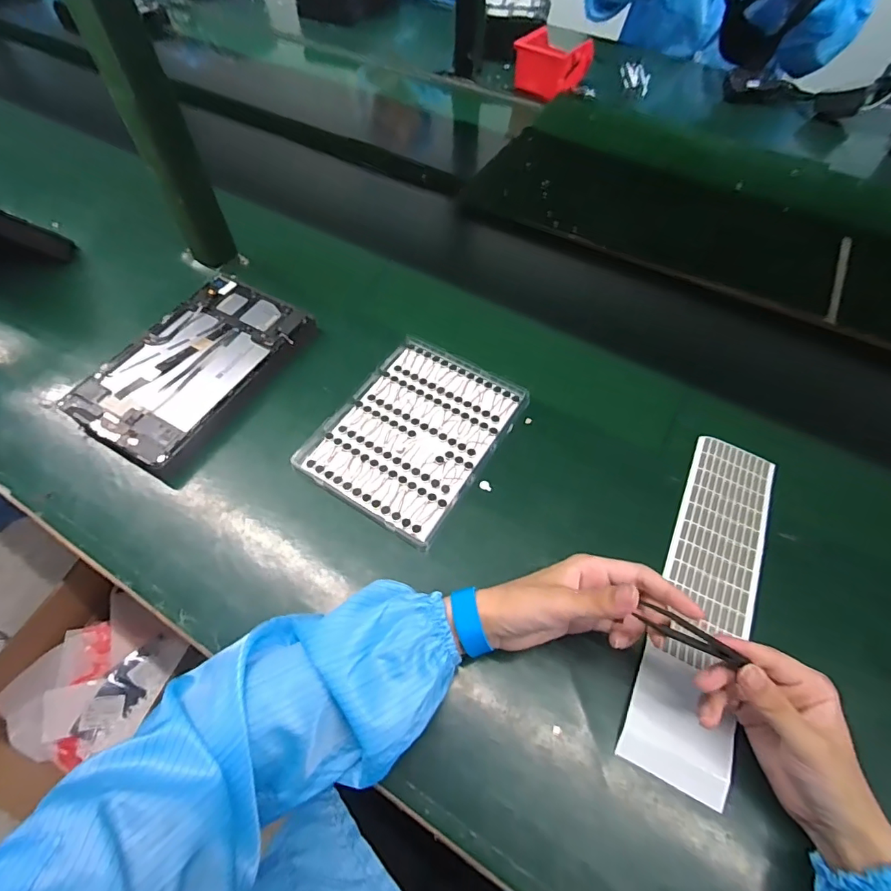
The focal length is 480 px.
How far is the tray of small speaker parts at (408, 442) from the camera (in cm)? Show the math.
Opposite edges: (462, 361), (356, 508)
Real size ≈ 19.6 cm
Size in pixels = √((462 − 356)² + (508 − 361)²) = 181 px
Distance from the camera = focal length × real size / size in pixels = 480 × 19.6 / 181 = 52.0 cm
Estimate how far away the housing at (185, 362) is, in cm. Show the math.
Opposite edges: (101, 442), (269, 296)
Real size ≈ 25.4 cm
Size in pixels = √((269 − 101)² + (442 − 296)²) = 223 px
Distance from the camera = focal length × real size / size in pixels = 480 × 25.4 / 223 = 54.7 cm
